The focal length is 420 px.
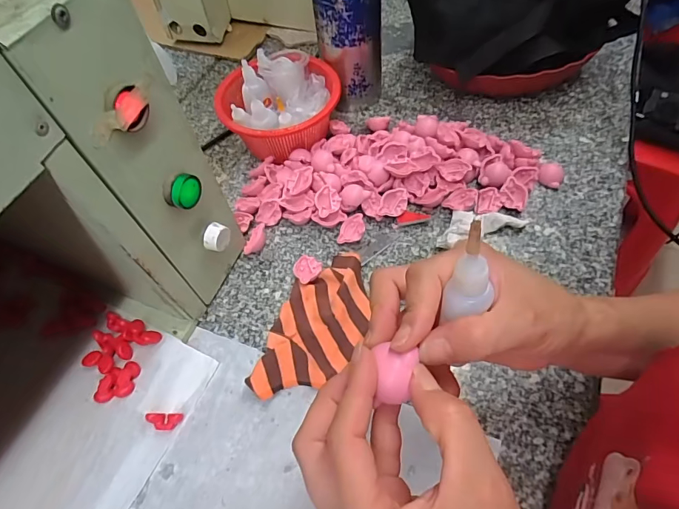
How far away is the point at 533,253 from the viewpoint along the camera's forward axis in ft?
1.435

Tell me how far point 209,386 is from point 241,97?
1.139 feet

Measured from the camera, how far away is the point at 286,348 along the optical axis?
37.8cm

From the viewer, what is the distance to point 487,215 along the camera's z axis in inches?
17.65

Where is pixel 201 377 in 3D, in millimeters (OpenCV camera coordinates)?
(-130, 116, 389)

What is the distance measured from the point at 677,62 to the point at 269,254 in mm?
1020

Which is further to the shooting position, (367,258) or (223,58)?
(223,58)

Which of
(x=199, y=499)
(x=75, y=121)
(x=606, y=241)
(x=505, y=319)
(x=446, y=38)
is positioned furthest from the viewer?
(x=446, y=38)

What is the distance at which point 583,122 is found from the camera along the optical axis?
1.747 feet

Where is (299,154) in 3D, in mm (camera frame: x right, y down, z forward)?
(-48, -120, 500)

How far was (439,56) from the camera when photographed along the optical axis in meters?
0.526

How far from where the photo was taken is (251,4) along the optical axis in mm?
680

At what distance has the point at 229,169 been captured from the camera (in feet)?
1.776

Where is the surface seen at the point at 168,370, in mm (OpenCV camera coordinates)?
(-160, 108, 386)

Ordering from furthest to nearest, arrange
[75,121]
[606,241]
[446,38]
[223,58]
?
1. [223,58]
2. [446,38]
3. [606,241]
4. [75,121]

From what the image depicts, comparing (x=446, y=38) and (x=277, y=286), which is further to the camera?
(x=446, y=38)

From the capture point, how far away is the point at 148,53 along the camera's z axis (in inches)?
10.61

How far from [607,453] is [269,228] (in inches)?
14.32

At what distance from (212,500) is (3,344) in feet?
0.865

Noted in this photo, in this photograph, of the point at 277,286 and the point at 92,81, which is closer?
the point at 92,81

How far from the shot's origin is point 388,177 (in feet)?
1.552

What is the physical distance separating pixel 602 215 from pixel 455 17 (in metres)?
0.289

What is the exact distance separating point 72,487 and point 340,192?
37.0 cm
